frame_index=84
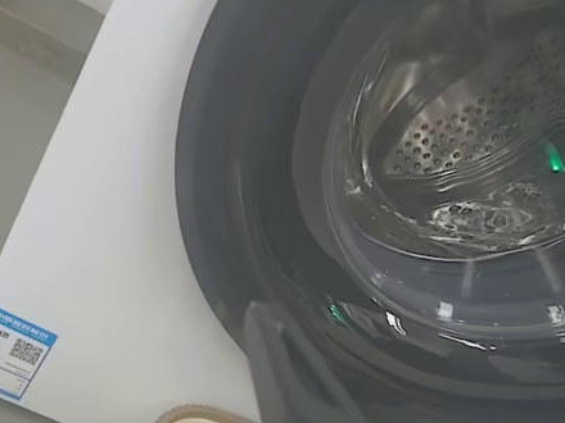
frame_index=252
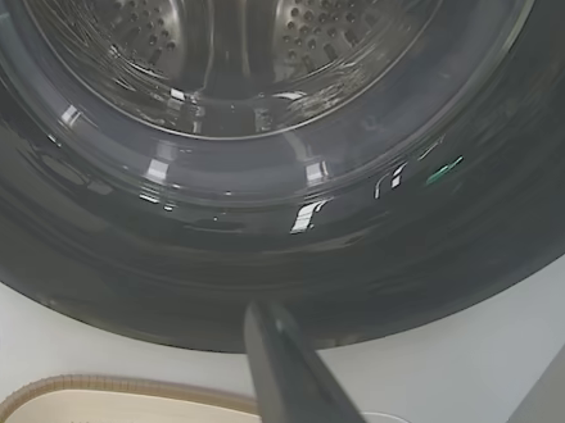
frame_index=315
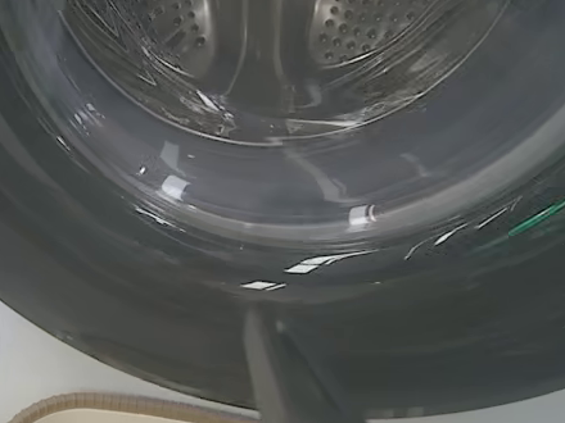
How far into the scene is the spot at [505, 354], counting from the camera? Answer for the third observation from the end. 522mm
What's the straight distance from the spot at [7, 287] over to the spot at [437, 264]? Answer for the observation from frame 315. 242mm
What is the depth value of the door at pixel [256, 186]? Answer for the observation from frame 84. 414mm
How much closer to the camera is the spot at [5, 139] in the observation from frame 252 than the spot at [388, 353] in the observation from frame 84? 148mm
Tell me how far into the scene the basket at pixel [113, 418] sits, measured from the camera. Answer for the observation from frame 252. 501mm
